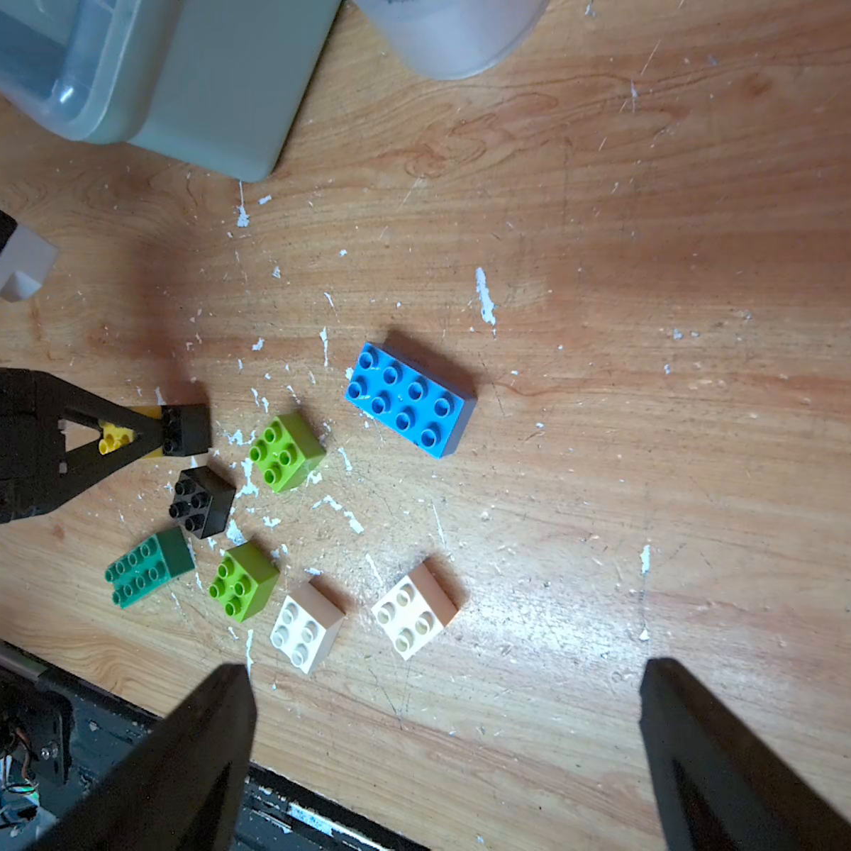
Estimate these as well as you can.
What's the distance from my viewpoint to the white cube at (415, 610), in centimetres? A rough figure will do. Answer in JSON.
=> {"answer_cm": 25}
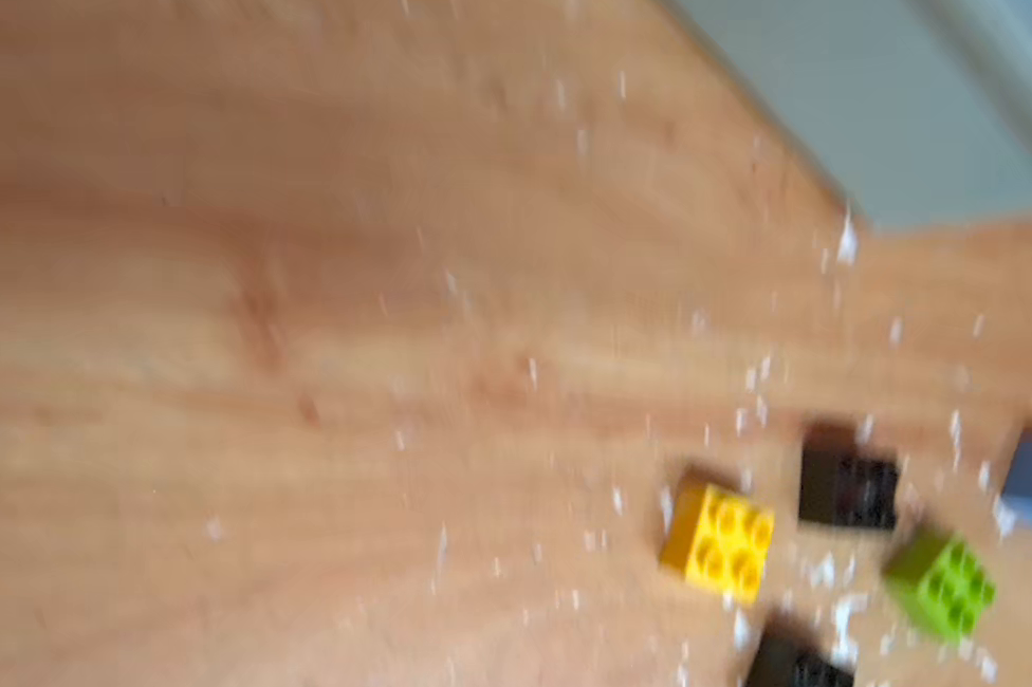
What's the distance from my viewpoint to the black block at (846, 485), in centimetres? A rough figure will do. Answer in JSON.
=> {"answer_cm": 29}
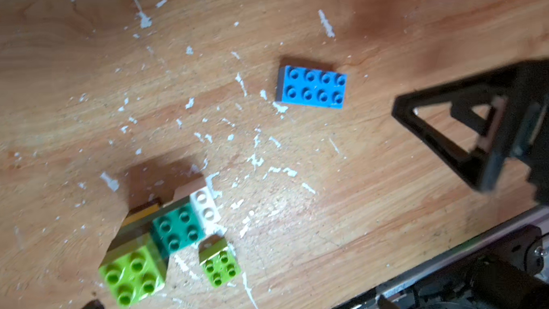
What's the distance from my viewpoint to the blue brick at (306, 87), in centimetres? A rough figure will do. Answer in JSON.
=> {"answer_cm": 26}
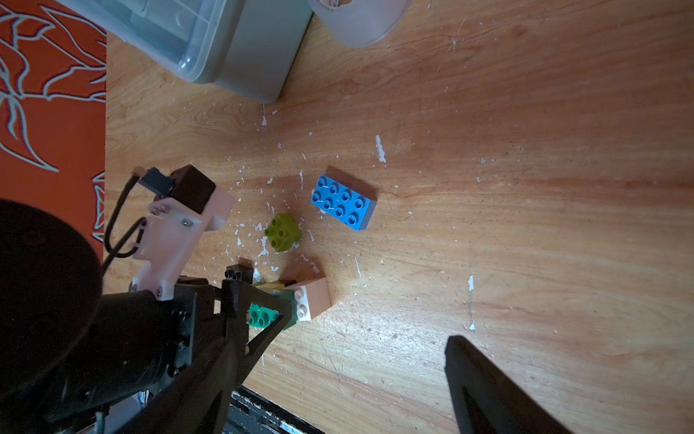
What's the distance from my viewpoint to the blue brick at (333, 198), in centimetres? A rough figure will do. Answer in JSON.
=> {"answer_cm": 25}
